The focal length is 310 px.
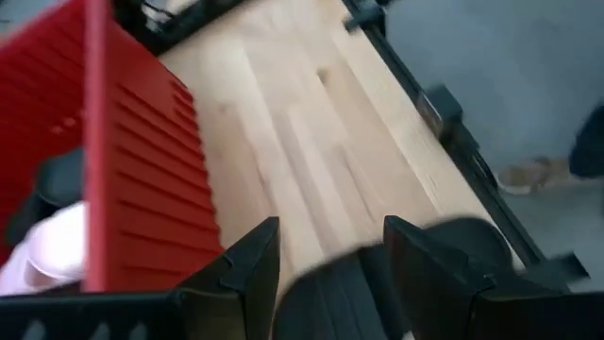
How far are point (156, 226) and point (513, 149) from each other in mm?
1145

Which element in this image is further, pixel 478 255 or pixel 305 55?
pixel 305 55

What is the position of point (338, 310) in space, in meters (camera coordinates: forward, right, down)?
(0.297, 0.033, 0.134)

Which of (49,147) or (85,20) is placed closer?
(85,20)

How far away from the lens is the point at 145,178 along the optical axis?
31.9 cm

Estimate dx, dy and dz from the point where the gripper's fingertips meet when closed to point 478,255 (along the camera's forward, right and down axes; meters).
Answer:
(0.176, 0.154, 0.059)

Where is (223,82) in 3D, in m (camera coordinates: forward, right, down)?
(0.536, -0.143, -0.159)

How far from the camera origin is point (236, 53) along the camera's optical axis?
0.552 metres

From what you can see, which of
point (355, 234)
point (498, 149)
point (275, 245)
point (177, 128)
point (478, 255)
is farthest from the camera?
point (498, 149)

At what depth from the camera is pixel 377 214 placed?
1.191ft

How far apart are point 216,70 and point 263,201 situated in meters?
0.279

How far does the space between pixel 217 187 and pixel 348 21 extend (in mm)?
332

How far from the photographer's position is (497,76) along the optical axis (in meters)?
1.152

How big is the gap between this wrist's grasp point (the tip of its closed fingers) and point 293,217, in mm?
295

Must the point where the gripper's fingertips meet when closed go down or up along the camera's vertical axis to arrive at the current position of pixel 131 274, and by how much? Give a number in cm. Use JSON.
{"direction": "down", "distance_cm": 6.5}

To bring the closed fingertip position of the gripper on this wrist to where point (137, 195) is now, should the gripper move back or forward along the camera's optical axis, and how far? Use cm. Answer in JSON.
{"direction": "forward", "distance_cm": 18.7}

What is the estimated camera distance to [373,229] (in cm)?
35.9

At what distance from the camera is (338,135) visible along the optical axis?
0.421 meters

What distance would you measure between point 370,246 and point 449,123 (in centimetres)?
15.4

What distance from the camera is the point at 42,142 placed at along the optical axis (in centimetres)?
57.1

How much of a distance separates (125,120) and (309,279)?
0.259 metres

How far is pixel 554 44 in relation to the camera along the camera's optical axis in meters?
1.121

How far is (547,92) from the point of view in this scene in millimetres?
1066

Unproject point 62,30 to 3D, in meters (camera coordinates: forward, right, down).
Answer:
(0.424, -0.339, -0.200)

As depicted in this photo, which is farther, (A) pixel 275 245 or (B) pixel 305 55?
(B) pixel 305 55

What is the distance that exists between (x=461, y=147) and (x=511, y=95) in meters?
1.000

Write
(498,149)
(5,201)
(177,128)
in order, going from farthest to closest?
(498,149)
(5,201)
(177,128)
